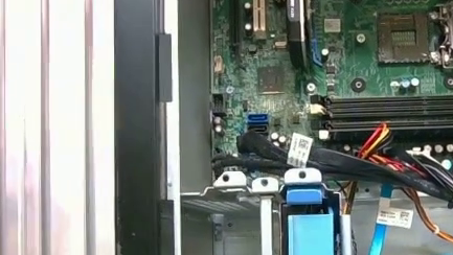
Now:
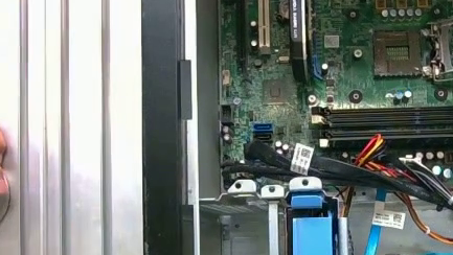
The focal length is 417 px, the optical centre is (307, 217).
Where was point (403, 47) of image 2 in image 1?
[409, 31]
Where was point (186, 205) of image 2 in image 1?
[165, 200]
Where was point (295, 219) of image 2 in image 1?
[291, 217]
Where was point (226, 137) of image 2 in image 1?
[218, 128]
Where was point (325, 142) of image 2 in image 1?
[326, 134]
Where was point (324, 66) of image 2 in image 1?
[324, 52]
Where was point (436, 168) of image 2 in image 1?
[446, 162]
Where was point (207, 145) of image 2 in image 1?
[196, 136]
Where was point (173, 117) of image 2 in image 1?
[150, 100]
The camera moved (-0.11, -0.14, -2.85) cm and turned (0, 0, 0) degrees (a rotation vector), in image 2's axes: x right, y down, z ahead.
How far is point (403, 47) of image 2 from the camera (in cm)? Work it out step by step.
In image 1: (409, 31)
Lens distortion: small
Without the rotation = (409, 31) rotated by (0, 0, 0) degrees = (409, 31)
Disparity in y = 31 - 47 = -16 px
Pixels from centre = 31 - 217 = -186 px
Depth = (focal length × move down - pixels from centre × move ahead) / disparity = (417 × (-0.14) - (-186) × (-2.85)) / (-16) = (-58.38 - 530.1) / (-16) = -588.48 / (-16) = 36.8 cm
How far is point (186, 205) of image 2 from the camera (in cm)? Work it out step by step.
In image 1: (165, 200)
Lens distortion: small
Without the rotation = (165, 200) rotated by (0, 0, 0) degrees = (165, 200)
Disparity in x = 165 - 186 = -21 px
Pixels from centre = 165 - 307 = -142 px
Depth = (focal length × move right - pixels from centre × move ahead) / disparity = (417 × (-0.11) - (-142) × (-2.85)) / (-21) = (-45.87 - 404.7) / (-21) = -450.57 / (-21) = 21.5 cm
